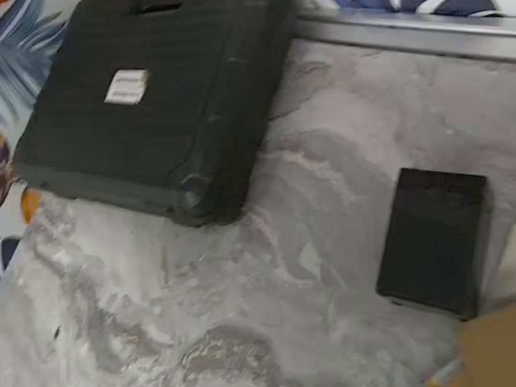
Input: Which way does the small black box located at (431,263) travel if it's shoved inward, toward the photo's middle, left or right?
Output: Left.
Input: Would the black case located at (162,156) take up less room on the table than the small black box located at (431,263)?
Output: No.
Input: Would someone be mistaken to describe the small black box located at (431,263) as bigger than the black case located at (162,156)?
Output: Yes.
